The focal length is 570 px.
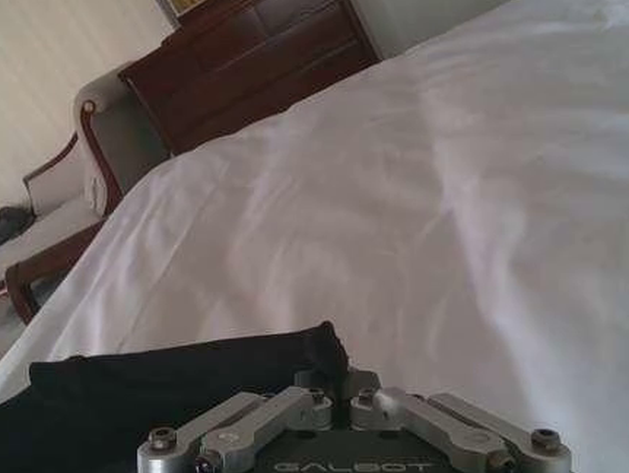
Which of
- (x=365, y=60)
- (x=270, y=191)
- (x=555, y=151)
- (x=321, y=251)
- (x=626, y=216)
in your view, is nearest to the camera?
(x=626, y=216)

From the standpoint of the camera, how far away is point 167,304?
0.675 metres

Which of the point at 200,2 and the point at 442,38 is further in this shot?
the point at 200,2

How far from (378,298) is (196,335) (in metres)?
0.212

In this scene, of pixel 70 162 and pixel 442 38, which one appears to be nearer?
pixel 442 38

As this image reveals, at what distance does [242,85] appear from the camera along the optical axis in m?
2.813

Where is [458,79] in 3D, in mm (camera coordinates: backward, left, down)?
(-859, -215, -234)

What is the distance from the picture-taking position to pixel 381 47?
312.0 centimetres

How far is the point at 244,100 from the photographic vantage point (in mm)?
2841

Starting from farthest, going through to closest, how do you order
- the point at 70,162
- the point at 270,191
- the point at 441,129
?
the point at 70,162
the point at 270,191
the point at 441,129

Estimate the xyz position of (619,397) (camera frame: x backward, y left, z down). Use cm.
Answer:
(-29.9, -16.0, 8.5)

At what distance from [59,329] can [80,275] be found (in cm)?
20.9

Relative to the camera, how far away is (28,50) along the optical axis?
3283 millimetres

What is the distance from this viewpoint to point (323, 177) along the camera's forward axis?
2.547 ft

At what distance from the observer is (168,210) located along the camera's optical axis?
102.5 cm

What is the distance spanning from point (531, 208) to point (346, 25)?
237.2cm

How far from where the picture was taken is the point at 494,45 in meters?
0.930

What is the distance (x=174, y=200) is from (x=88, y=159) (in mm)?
1942

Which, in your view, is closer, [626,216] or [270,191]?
[626,216]

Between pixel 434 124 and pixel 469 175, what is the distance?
0.204 m

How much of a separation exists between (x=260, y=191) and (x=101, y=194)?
7.317 feet

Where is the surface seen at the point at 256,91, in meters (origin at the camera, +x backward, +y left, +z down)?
(-2.818, 0.287, -0.713)

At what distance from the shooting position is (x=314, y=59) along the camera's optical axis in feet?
8.931
